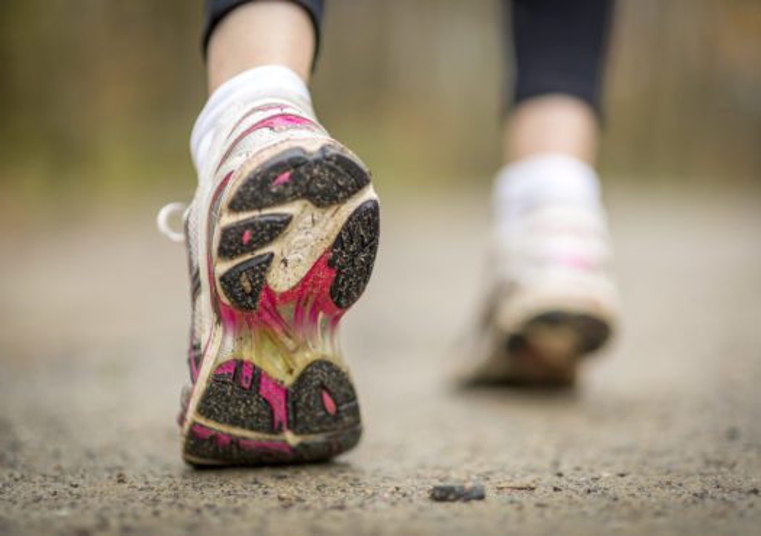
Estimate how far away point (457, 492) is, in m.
1.482
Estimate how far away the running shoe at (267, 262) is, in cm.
152.0
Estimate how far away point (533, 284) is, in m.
1.778
